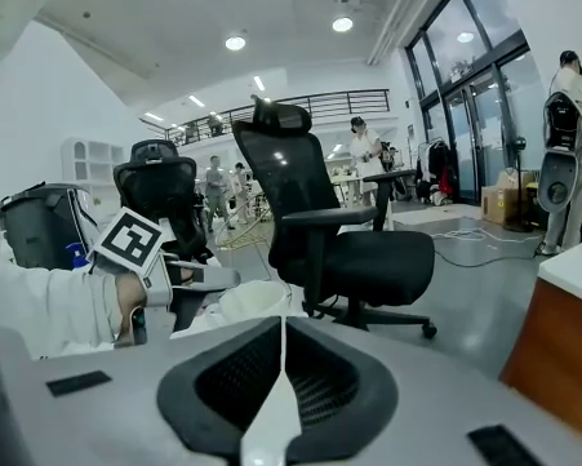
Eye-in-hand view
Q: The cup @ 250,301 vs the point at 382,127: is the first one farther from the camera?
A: no
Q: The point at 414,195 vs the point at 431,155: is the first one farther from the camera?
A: yes
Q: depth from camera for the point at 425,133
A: 4.04 m
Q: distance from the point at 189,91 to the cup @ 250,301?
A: 6.87 m
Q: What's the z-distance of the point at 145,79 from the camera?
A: 3.92 m
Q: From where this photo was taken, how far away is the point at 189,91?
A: 4.63 m
